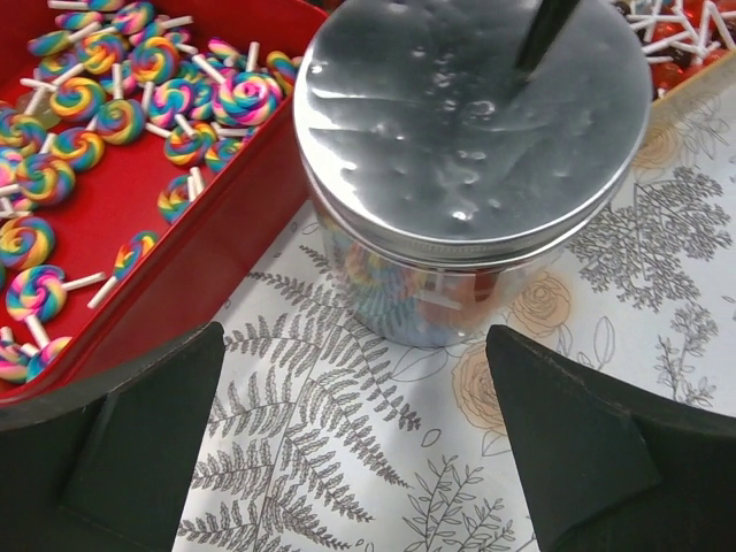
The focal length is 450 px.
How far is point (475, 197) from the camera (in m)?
0.10
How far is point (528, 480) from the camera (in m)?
0.12
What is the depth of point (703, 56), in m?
0.22
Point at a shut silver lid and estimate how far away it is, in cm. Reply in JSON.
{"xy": [466, 127], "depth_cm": 10.2}
